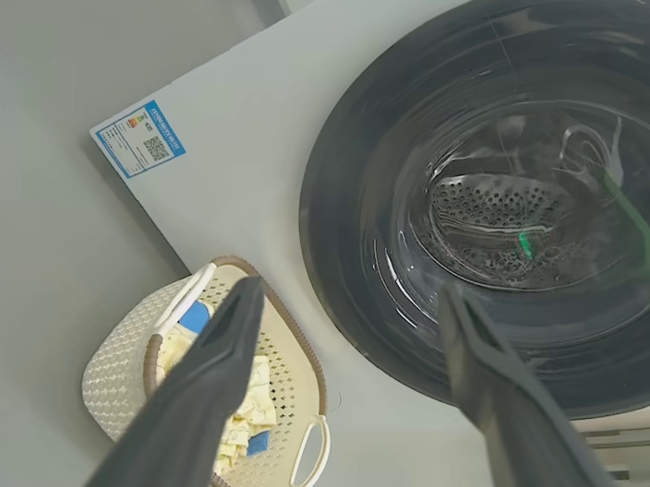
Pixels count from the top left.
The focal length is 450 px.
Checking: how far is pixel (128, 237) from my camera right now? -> Roughly 23.0 inches.
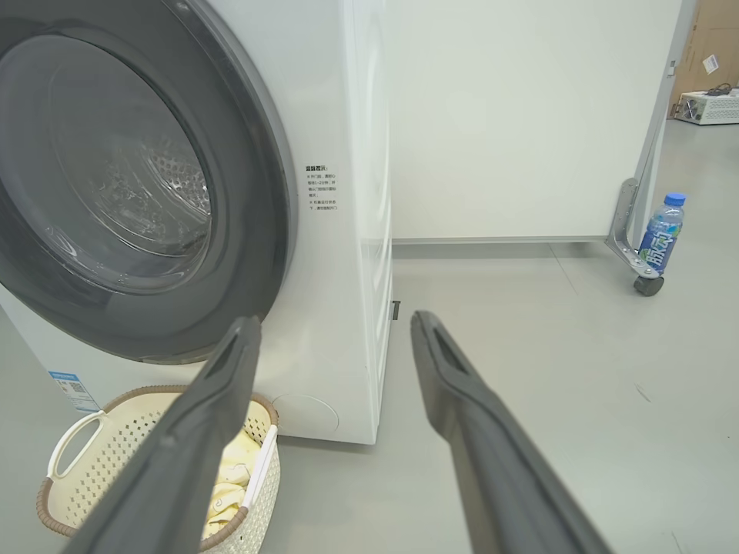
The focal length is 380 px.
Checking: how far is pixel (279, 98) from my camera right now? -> Roughly 13.1 inches.
